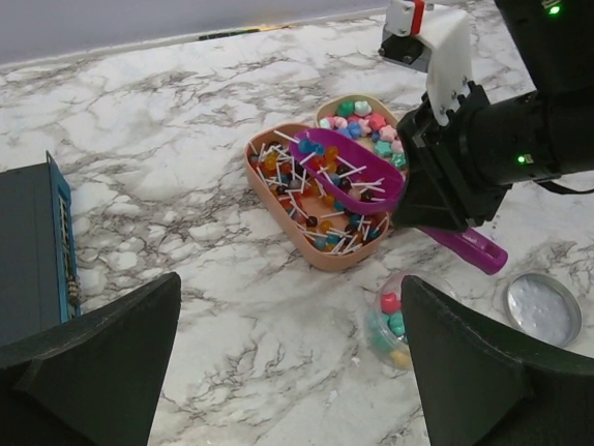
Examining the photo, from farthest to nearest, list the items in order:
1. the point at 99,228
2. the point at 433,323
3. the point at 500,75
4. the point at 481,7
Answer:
the point at 481,7, the point at 500,75, the point at 99,228, the point at 433,323

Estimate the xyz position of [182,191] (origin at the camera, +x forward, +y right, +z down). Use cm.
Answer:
(49.0, -13.7, -3.7)

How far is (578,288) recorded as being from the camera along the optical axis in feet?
1.517

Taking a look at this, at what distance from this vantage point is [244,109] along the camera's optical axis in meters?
0.571

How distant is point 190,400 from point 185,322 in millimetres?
76

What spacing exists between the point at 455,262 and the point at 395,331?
0.130 m

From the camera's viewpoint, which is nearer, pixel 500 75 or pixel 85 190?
pixel 85 190

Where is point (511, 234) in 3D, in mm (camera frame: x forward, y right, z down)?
(495, 268, 14)

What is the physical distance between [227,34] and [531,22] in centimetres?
55.5

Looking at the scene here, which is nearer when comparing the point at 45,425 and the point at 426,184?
the point at 45,425

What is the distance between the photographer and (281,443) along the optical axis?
0.357 metres

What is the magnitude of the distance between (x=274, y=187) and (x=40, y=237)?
0.807 ft

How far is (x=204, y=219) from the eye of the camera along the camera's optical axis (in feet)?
1.550

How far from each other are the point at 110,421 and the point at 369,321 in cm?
35.2

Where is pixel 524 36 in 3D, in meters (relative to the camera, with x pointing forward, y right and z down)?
(0.201, 0.114, -0.094)

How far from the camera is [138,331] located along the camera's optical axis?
4.44 inches

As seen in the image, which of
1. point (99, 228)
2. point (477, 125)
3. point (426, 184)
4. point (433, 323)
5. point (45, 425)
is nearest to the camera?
point (45, 425)

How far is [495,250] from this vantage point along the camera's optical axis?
0.346 m

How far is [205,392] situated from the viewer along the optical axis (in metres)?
0.375

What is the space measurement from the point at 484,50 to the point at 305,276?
0.537m

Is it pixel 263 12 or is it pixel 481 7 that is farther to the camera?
pixel 481 7

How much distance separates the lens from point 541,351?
0.077m

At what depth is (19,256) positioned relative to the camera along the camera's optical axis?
386mm
